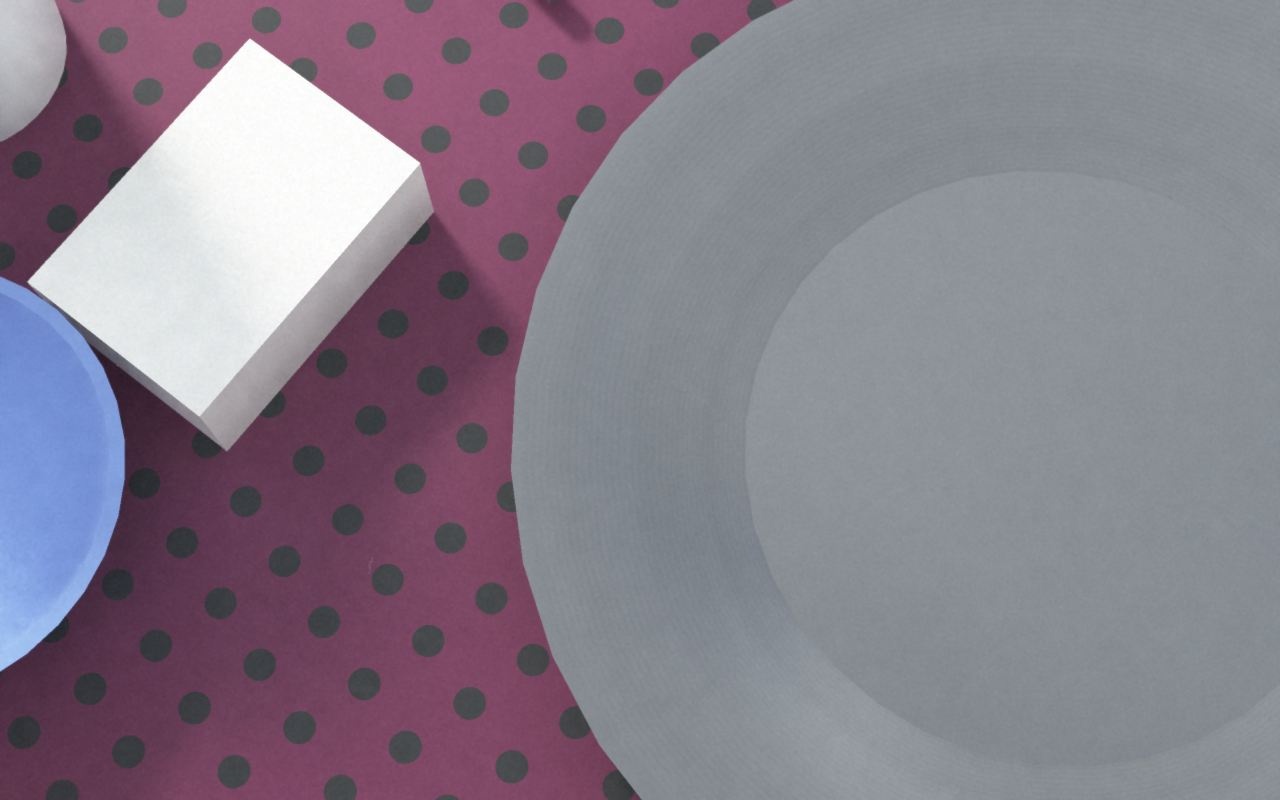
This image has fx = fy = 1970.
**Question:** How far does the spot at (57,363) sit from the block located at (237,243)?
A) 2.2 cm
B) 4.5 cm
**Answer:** B

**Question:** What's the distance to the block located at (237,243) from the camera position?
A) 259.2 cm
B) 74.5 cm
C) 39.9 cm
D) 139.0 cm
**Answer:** C

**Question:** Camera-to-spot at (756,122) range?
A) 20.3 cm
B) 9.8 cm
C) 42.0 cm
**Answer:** C

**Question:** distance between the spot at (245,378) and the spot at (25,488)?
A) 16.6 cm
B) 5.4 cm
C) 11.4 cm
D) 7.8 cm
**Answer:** B

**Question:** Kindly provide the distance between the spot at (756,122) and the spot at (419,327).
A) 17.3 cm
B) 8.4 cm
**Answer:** B

